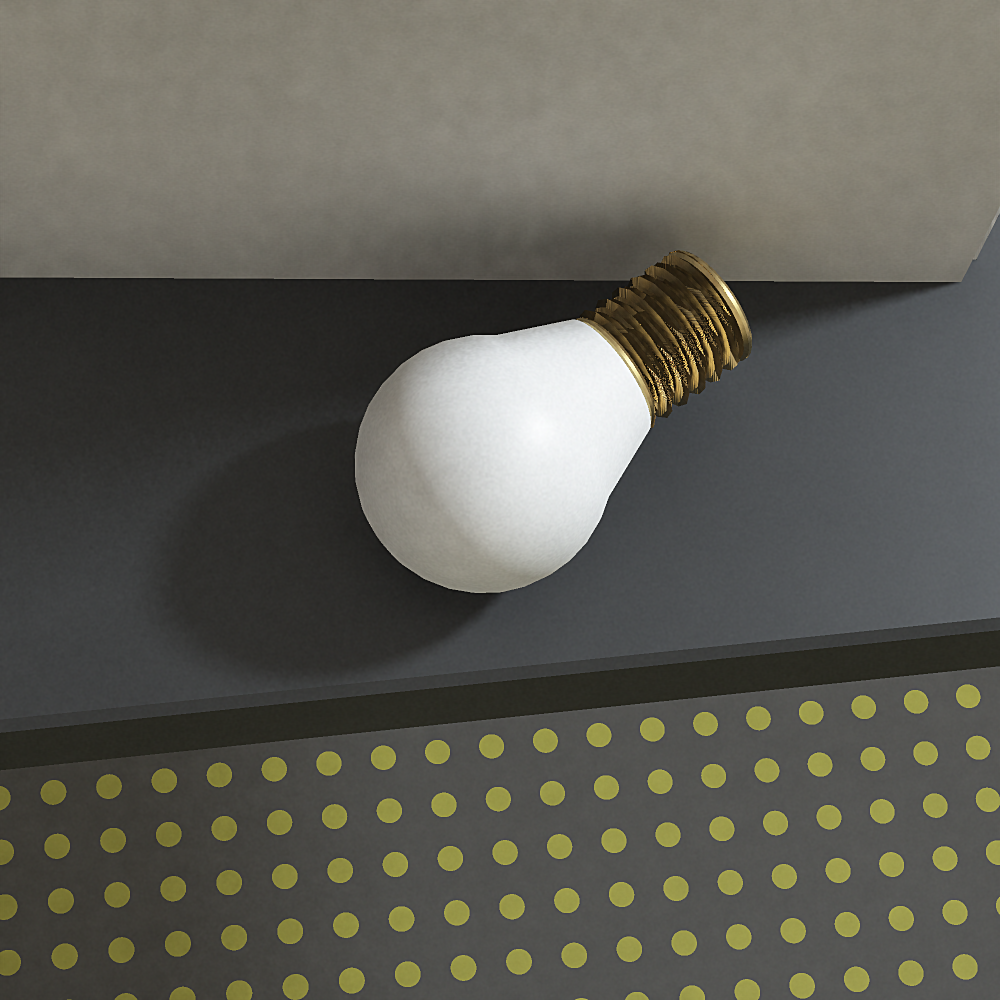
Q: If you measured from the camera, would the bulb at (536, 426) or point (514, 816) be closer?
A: Looks like the bulb at (536, 426).
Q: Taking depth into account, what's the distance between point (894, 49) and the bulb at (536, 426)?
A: 9.1 cm
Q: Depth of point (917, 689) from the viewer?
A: The depth is 143.2 cm.
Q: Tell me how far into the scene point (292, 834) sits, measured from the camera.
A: Maybe 138.5 cm.
